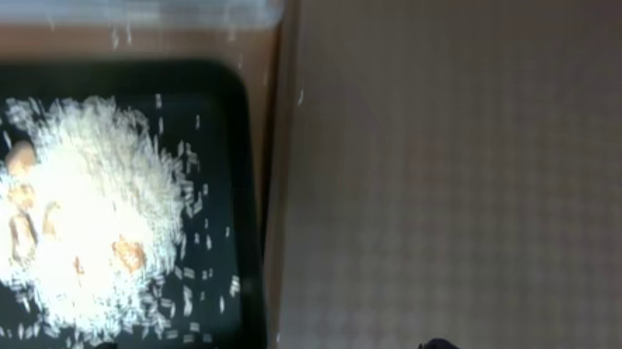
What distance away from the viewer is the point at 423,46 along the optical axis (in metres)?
0.351

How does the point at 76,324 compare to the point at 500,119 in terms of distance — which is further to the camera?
the point at 500,119

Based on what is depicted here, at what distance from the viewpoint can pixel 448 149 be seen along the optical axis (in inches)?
13.23

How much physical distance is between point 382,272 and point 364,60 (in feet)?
0.490

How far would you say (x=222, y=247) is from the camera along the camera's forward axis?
281 mm

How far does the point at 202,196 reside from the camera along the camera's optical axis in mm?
285

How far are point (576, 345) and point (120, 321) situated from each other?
0.306 meters

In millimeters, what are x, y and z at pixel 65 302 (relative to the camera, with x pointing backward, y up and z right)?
(-249, -74, -144)

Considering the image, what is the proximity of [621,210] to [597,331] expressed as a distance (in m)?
0.093

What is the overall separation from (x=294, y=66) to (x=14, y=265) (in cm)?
21.7

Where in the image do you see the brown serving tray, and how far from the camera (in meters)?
[462,161], 0.337 meters

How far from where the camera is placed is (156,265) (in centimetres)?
26.7

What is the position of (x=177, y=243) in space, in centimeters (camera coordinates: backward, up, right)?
(-27.4, -4.3, -8.3)

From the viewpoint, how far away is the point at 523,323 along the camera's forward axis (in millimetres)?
319

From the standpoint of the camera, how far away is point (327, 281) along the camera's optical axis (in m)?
0.292

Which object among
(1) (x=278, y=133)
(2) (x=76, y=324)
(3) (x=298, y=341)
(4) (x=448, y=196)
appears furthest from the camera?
(4) (x=448, y=196)

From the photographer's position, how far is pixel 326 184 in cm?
30.7

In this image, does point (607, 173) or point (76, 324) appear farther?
point (607, 173)
